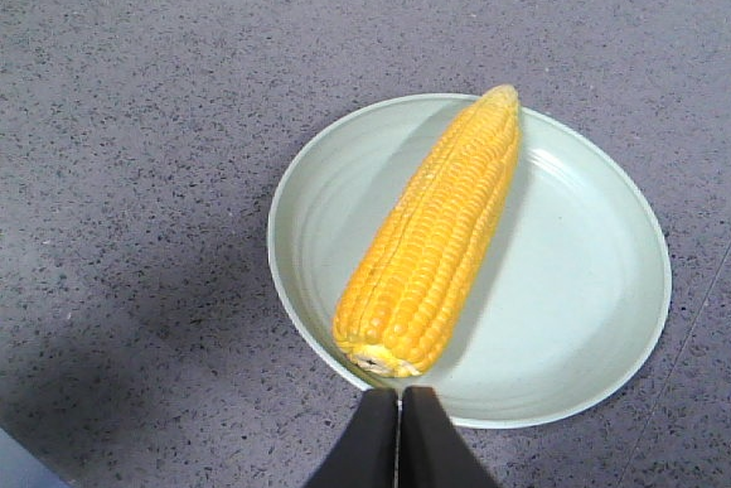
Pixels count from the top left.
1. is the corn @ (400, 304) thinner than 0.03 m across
No.
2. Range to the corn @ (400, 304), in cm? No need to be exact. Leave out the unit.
26
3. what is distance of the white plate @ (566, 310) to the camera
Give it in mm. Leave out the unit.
311
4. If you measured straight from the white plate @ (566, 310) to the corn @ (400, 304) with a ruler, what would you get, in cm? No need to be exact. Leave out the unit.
10
